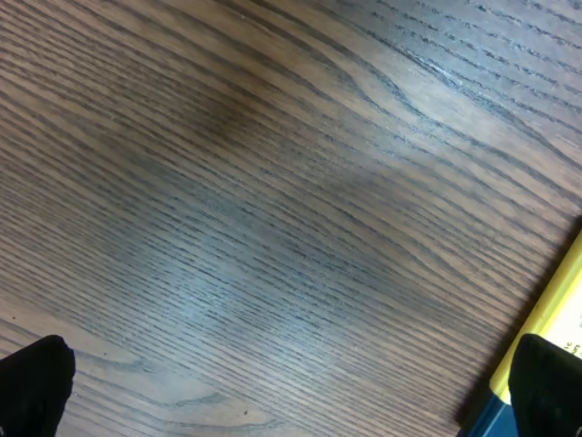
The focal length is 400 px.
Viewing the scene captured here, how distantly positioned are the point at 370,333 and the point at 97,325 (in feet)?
0.40

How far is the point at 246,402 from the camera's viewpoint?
18.4 cm

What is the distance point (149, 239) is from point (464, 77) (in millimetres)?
130

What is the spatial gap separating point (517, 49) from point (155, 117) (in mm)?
123

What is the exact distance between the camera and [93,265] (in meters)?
0.16

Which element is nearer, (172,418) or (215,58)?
(215,58)

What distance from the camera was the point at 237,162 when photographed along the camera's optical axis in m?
0.14

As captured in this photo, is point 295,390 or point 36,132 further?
point 295,390

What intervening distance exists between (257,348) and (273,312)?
0.02 metres

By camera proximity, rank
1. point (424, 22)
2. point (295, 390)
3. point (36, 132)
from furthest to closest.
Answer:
1. point (295, 390)
2. point (36, 132)
3. point (424, 22)

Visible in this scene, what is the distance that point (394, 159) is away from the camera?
141mm

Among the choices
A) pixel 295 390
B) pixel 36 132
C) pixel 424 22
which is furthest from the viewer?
pixel 295 390

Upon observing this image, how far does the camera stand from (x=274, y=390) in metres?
0.18

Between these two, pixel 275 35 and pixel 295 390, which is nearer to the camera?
pixel 275 35

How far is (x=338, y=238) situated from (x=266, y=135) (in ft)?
0.16

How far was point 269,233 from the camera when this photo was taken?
154 mm

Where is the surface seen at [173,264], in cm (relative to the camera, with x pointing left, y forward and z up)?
(4.8, 16.1, -1.9)

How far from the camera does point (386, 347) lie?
16.8 cm

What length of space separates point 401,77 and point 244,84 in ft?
0.17

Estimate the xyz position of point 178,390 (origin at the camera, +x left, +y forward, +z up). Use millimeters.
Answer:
(53, 184, -81)

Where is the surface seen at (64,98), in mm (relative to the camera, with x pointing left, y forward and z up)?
(83, 141, 44)

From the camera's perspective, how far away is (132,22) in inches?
5.16

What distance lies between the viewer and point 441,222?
14.8 cm
